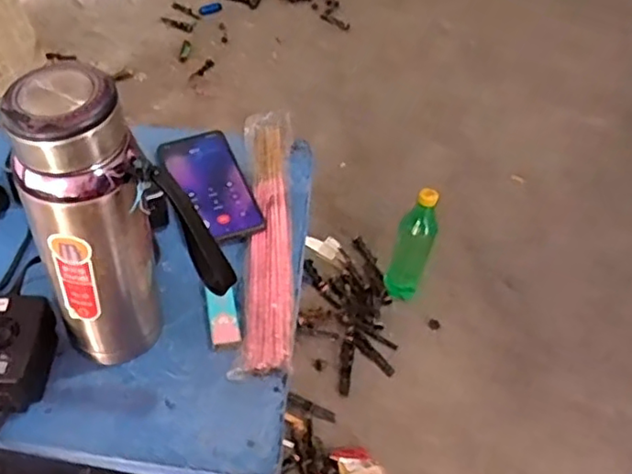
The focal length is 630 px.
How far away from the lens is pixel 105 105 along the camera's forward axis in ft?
1.160

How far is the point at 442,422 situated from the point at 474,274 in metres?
0.279

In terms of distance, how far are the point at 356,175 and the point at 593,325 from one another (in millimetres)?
493

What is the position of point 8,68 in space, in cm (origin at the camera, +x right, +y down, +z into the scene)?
(-64.7, -35.6, 128.2)

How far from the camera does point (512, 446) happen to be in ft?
3.040

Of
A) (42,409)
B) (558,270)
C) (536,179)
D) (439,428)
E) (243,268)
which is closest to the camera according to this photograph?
(42,409)

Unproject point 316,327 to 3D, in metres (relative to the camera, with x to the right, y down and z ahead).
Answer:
(-0.001, 0.148, 1.022)

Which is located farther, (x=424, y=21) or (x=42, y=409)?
(x=424, y=21)

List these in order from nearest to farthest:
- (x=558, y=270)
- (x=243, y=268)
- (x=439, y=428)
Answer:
(x=243, y=268) < (x=439, y=428) < (x=558, y=270)

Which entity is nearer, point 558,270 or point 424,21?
point 558,270

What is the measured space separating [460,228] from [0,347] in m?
0.881

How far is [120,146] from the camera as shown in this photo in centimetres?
38.6

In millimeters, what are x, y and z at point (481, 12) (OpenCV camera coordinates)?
(350, -479, 1377)

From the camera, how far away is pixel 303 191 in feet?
2.170

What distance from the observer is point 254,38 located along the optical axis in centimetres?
148.7

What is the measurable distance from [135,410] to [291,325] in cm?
14.2

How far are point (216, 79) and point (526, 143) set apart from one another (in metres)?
0.675

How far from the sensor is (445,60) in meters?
1.371

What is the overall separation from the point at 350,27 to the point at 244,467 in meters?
1.248

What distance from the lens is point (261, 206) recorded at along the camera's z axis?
2.046 ft

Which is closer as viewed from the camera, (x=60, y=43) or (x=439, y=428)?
(x=439, y=428)

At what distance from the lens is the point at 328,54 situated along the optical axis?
142.1cm

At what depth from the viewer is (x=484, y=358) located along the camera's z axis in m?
1.010
